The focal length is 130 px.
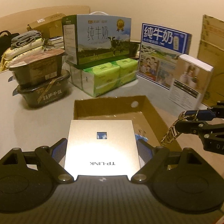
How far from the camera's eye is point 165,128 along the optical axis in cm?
29.7

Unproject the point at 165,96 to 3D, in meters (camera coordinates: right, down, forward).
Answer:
(0.231, -0.064, 0.514)

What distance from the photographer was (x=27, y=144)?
0.29m

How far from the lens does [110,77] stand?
18.38 inches

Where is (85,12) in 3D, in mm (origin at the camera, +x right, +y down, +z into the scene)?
(-330, -1349, 1340)

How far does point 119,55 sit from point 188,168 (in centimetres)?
54.6

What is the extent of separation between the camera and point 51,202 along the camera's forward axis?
1.56 inches

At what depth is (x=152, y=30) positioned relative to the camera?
1.553 ft

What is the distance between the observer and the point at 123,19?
43.2cm

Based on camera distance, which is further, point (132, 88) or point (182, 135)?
point (132, 88)

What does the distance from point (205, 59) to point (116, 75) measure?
0.40m

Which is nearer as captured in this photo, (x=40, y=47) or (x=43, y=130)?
(x=43, y=130)

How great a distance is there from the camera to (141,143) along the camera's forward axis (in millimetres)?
132

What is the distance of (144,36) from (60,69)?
409 mm

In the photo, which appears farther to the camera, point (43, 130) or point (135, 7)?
point (135, 7)

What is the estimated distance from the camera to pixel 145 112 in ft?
1.28

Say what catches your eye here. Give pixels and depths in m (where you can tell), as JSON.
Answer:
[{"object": "milk carton", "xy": [98, 38], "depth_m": 0.413}, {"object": "flat silver TP-LINK box", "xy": [101, 146]}, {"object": "blue milk box", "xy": [159, 53], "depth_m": 0.510}, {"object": "white box", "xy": [190, 79], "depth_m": 0.390}, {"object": "open cardboard box", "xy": [109, 105], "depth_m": 0.376}]

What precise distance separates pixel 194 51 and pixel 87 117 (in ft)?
3.49
